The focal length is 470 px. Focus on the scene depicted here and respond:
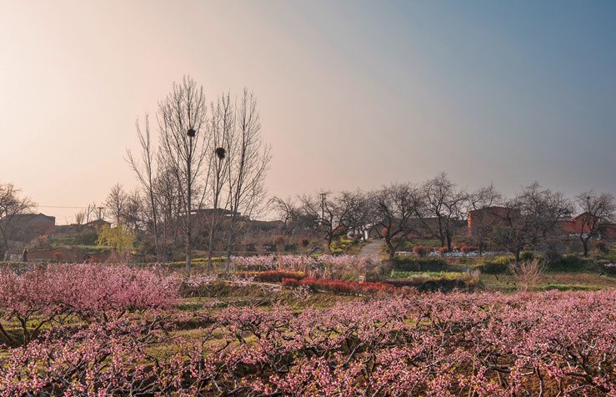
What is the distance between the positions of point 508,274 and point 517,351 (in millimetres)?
25983

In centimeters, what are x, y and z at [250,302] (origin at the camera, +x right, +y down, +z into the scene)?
(-218, 398, 1836)

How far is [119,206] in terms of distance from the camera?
2598 inches

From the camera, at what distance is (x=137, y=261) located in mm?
37394

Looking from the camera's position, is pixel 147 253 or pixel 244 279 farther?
pixel 147 253

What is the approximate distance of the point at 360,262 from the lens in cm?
2859

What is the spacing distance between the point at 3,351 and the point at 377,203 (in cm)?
4818

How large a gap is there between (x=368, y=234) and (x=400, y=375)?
61.6 m

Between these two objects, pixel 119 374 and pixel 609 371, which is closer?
pixel 119 374

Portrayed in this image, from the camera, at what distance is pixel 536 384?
301 inches

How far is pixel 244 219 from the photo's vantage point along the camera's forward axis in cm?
3085

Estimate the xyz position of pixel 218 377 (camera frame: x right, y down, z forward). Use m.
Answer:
(-1.32, 2.66, 7.19)

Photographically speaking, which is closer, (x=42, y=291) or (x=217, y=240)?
(x=42, y=291)

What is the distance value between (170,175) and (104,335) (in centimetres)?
2211

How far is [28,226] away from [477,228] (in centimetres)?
5052

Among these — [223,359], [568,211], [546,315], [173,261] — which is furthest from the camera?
[568,211]

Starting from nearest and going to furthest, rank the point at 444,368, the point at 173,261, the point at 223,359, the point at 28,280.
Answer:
the point at 444,368
the point at 223,359
the point at 28,280
the point at 173,261

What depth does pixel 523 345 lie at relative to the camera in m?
6.93

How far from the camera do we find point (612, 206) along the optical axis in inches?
1989

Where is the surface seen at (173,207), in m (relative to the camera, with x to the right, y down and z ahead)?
(-9.14, 0.61, 32.91)

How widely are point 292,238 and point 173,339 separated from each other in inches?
1742

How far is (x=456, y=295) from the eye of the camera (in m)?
13.9

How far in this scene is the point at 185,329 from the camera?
1347cm
